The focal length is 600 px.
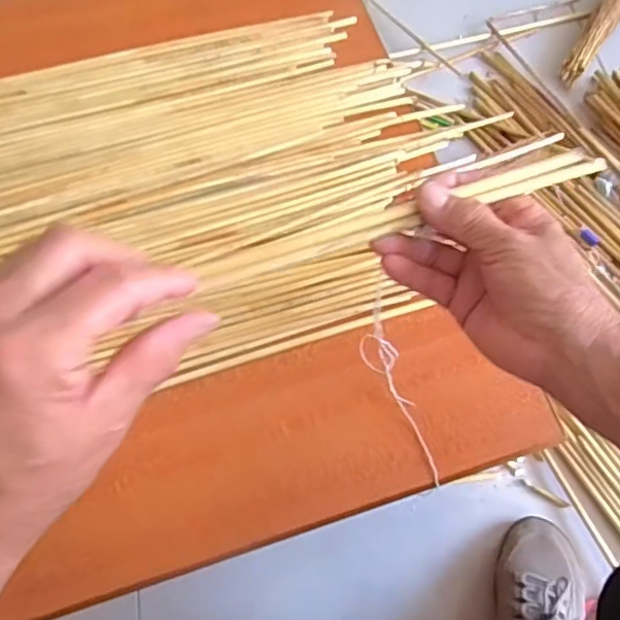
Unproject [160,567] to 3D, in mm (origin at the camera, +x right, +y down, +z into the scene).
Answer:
(-118, 205, 497)

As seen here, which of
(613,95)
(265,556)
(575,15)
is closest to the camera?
(265,556)

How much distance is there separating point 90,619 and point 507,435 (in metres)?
0.48

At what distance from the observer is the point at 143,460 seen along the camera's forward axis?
0.52m

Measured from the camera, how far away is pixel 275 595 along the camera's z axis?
0.70 m

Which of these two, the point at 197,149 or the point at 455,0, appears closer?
the point at 197,149

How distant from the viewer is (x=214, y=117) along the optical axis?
2.188ft

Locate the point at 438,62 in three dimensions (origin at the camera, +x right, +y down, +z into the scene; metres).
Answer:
(0.211, -0.406, 0.969)

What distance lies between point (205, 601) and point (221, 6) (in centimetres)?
69.6

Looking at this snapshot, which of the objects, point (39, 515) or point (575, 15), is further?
point (575, 15)

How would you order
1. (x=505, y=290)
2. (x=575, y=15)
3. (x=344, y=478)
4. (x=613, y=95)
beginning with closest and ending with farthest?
(x=505, y=290) < (x=344, y=478) < (x=613, y=95) < (x=575, y=15)

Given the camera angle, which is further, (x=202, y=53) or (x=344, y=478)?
(x=202, y=53)

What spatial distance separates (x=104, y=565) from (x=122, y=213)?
322 mm

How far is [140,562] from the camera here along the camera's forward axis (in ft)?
1.63

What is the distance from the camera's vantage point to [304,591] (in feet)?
2.28

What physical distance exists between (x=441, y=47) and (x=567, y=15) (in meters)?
0.24

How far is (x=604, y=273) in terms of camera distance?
82.2 centimetres

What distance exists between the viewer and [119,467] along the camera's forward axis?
1.706 feet

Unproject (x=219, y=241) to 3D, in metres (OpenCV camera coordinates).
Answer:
(-0.088, -0.068, 0.605)

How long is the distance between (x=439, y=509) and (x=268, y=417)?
11.52 inches

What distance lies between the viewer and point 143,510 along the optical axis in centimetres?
50.8

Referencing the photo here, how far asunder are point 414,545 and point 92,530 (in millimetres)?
357

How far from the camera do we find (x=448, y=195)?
0.33m
